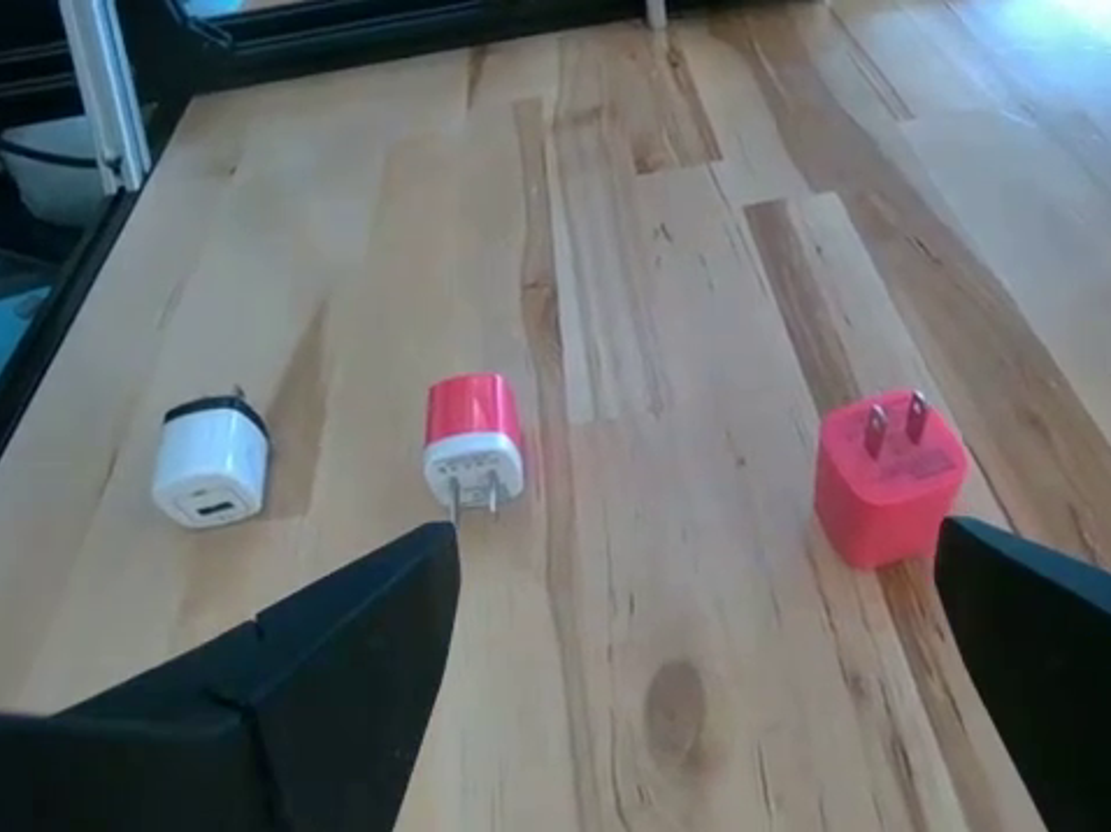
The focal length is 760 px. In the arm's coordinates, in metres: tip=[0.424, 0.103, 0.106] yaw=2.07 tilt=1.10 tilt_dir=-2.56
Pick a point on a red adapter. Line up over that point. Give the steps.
Red adapter: at (470, 438)
Going straight down, the gripper lands at: (759, 784)
Offset right in the picture ≈ -0.079 m
Offset up in the picture ≈ 0.094 m
Picture right, in the arm's axes = (cos(yaw), sin(yaw)) = (cos(2.07), sin(2.07)) = (-0.479, 0.878)
Picture up, in the arm's axes = (-sin(yaw), cos(yaw)) = (-0.878, -0.479)
Move = offset right * picture right + offset up * picture up = -0.079 * (-0.479, 0.878) + 0.094 * (-0.878, -0.479) = (-0.045, -0.114) m
New position = tip + move = (0.424, 0.103) + (-0.045, -0.114) = (0.379, -0.011) m
Length of the move = sqrt((-0.045)^2 + (-0.114)^2) = 0.123 m
Lined up to begin with (within 0.02 m)? 0.123 >= 0.02, so no
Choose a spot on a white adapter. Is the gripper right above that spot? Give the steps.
White adapter: at (212, 456)
Going straight down, the gripper lands at: (759, 784)
Offset right in the picture ≈ -0.167 m
Offset up in the picture ≈ 0.097 m
Picture right, in the arm's axes = (cos(yaw), sin(yaw)) = (cos(2.07), sin(2.07)) = (-0.479, 0.878)
Picture up, in the arm's axes = (-sin(yaw), cos(yaw)) = (-0.878, -0.479)
Move = offset right * picture right + offset up * picture up = -0.167 * (-0.479, 0.878) + 0.097 * (-0.878, -0.479) = (-0.005, -0.193) m
New position = tip + move = (0.424, 0.103) + (-0.005, -0.193) = (0.419, -0.090) m
Length of the move = sqrt((-0.005)^2 + (-0.193)^2) = 0.193 m
Lined up (within 0.02 m)? 0.193 >= 0.02, so no
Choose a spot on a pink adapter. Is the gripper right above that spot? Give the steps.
Pink adapter: at (889, 475)
Going straight down, the gripper lands at: (759, 784)
Offset right in the picture ≈ 0.043 m
Offset up in the picture ≈ 0.065 m
Picture right, in the arm's axes = (cos(yaw), sin(yaw)) = (cos(2.07), sin(2.07)) = (-0.479, 0.878)
Picture up, in the arm's axes = (-sin(yaw), cos(yaw)) = (-0.878, -0.479)
Move = offset right * picture right + offset up * picture up = 0.043 * (-0.479, 0.878) + 0.065 * (-0.878, -0.479) = (-0.078, 0.007) m
New position = tip + move = (0.424, 0.103) + (-0.078, 0.007) = (0.346, 0.110) m
Length of the move = sqrt((-0.078)^2 + 0.007^2) = 0.078 m
Lined up (within 0.02 m)? 0.078 >= 0.02, so no
